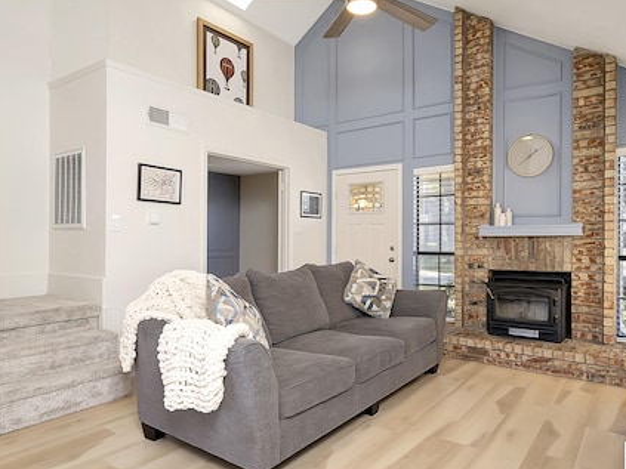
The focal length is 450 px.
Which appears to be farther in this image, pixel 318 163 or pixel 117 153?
pixel 318 163

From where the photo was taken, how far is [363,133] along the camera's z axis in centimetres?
592

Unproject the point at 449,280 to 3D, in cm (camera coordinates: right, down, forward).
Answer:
(161, 54, 529)

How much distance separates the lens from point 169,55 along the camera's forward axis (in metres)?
4.77

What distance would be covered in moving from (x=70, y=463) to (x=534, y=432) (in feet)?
8.87

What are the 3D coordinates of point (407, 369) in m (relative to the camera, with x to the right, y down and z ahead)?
(0.73, 1.02, 3.44)

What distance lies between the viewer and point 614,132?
13.7 ft

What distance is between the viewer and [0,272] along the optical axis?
13.9 ft

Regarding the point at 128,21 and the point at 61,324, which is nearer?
the point at 61,324

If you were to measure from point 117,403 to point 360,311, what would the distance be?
2.05 meters

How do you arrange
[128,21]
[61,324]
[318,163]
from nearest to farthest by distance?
[61,324] < [128,21] < [318,163]

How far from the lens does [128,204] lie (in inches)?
159

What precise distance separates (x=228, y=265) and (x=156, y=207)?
126 inches

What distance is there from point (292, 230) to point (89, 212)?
7.86 ft

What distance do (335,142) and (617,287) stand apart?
3.69 meters

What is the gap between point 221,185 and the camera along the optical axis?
23.7 ft

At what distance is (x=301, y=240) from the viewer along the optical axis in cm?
585

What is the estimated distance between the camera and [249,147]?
5.12 metres

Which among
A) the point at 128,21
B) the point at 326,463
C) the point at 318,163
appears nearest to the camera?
the point at 326,463

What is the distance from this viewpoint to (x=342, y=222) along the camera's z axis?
6.10 metres

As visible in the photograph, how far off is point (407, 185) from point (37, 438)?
171 inches

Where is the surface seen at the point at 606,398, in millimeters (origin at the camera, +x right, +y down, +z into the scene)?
(2239, 1252, 3394)
